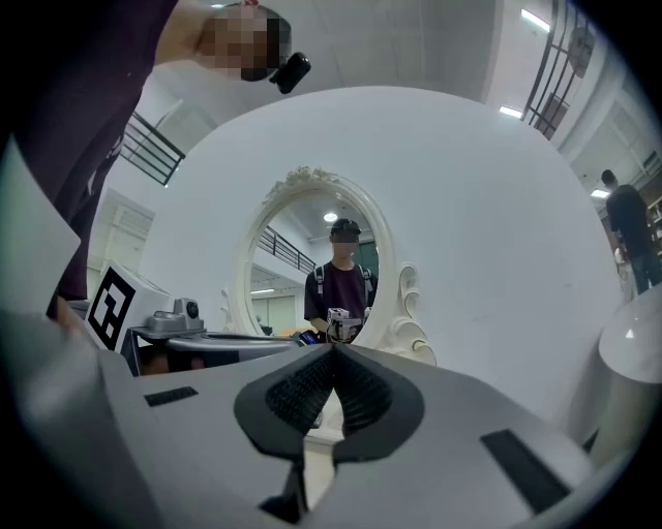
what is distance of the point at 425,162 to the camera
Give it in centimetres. approx. 45.3 centimetres
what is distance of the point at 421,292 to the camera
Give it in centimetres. approx. 35.7 centimetres
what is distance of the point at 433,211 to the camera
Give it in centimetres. approx. 40.2 centimetres
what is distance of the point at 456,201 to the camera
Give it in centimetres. approx. 39.3 centimetres
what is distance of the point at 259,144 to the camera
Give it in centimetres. approx. 72.0 centimetres
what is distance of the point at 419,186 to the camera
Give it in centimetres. approx. 43.2 centimetres
